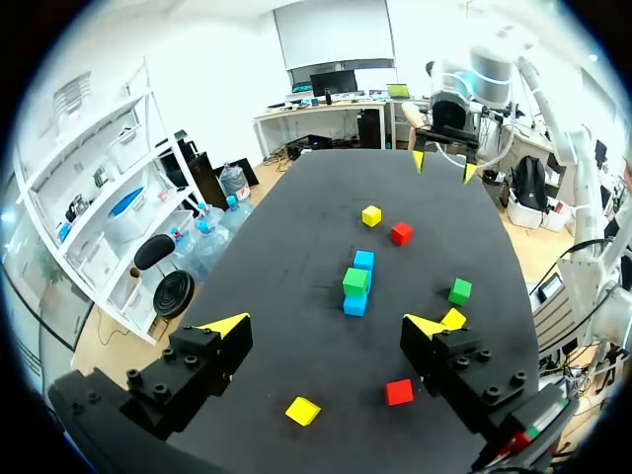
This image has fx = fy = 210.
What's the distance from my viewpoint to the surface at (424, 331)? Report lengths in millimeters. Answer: 76 millimeters, roughly.
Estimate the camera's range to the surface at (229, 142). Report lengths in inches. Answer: Approximately 88 inches.
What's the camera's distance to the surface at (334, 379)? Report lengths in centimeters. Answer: I'd estimate 24 centimeters.
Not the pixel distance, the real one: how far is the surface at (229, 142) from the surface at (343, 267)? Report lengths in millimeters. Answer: 2581 millimeters
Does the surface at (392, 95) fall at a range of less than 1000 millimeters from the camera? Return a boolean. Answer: False
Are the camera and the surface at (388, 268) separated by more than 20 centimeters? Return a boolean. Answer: True
